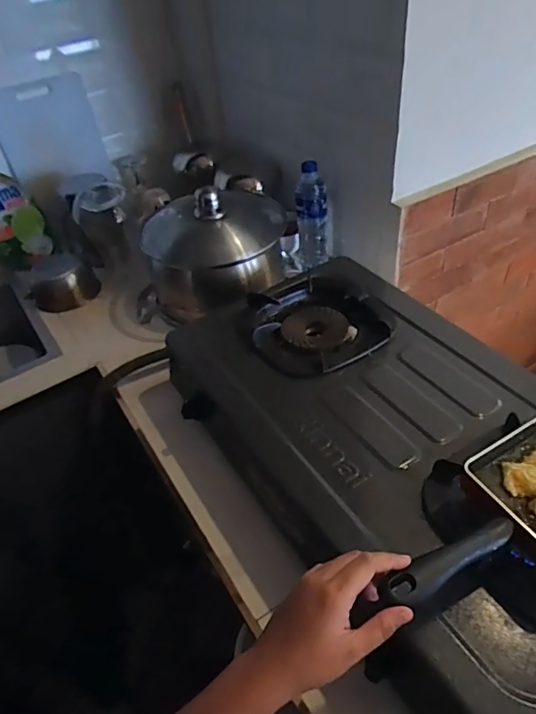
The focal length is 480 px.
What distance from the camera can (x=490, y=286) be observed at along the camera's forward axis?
122.2cm

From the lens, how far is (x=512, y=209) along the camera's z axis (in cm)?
109.3

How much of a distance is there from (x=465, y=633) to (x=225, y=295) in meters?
0.752

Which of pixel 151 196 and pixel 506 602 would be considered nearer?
pixel 506 602

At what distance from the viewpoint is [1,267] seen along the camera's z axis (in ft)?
4.094

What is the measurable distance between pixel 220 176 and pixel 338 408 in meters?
0.779

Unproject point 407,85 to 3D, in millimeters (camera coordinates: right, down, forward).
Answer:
(226, -431, 816)

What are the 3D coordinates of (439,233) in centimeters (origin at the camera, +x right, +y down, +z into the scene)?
(35.0, -24.5, 99.2)

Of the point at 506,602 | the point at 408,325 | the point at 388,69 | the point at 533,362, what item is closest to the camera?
the point at 506,602

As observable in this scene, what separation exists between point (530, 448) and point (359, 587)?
10.83 inches

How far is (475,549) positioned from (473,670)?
10.3 centimetres

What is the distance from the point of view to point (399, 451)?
565 mm

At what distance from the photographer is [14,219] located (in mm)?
1221

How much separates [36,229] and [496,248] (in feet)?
3.696

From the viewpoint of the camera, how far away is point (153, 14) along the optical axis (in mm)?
1269

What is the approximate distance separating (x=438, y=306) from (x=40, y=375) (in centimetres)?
89.0

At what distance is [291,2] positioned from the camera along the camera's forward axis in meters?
0.890

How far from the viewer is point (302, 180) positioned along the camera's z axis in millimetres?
1007

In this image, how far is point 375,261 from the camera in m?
1.024

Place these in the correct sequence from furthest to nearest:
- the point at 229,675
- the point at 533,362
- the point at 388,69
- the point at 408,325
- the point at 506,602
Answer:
the point at 533,362 → the point at 388,69 → the point at 408,325 → the point at 506,602 → the point at 229,675

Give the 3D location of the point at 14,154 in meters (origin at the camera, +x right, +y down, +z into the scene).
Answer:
(-0.598, -0.471, 1.212)

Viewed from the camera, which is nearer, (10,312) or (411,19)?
(411,19)
